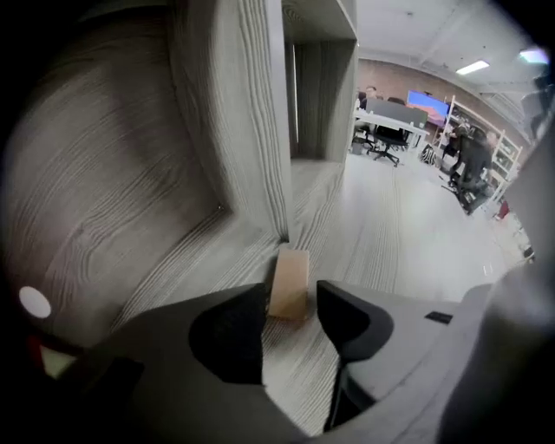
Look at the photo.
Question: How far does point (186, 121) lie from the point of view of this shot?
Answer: It's about 10.2cm away.

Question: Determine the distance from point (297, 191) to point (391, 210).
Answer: That's roughly 15.7cm.

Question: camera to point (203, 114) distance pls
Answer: I'd estimate 8.3cm.

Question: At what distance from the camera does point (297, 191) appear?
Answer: Maybe 21.5cm.

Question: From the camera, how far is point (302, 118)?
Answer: 26.7cm or so.

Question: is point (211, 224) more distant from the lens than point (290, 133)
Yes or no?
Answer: no

